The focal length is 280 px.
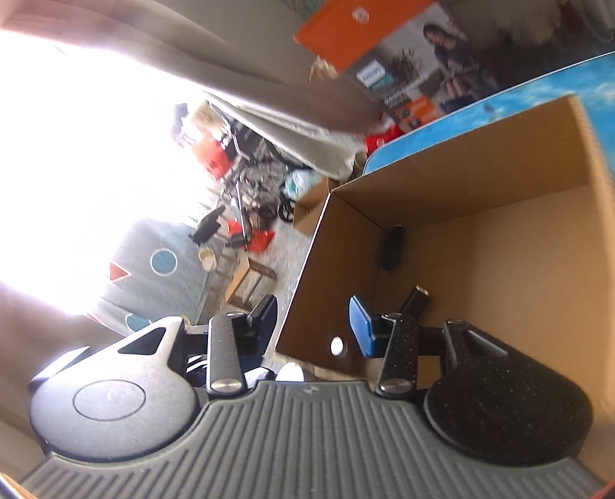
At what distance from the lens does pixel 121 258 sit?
1.952 meters

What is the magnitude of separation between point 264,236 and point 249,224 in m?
0.379

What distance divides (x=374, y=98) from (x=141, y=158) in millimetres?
1981

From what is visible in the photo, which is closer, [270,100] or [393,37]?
[393,37]

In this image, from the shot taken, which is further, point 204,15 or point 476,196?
point 204,15

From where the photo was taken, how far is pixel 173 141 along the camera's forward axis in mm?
2181

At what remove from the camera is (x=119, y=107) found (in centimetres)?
176.9

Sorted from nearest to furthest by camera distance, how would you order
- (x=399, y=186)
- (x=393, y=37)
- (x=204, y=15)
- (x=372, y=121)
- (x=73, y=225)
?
(x=399, y=186), (x=393, y=37), (x=204, y=15), (x=372, y=121), (x=73, y=225)

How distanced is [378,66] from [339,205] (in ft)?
2.478

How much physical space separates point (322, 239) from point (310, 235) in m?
1.316

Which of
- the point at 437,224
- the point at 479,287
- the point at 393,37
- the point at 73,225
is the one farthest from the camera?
the point at 73,225

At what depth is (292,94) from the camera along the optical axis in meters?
1.239

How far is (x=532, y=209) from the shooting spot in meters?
0.254

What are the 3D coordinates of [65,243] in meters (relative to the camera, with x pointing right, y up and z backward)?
(-1.983, -0.071, -1.691)

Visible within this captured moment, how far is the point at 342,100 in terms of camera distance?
4.476 ft

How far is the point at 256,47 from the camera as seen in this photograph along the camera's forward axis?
1.147 metres

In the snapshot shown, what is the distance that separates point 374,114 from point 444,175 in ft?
4.274

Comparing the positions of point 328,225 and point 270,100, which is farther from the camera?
point 270,100

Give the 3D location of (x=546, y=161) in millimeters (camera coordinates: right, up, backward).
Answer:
(232, 72, -207)

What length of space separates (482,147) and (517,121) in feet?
0.152

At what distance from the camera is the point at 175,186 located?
2248mm

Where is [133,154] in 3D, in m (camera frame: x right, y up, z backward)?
(-1.485, 0.666, -2.014)

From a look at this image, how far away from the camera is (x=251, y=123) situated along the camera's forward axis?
1394 millimetres
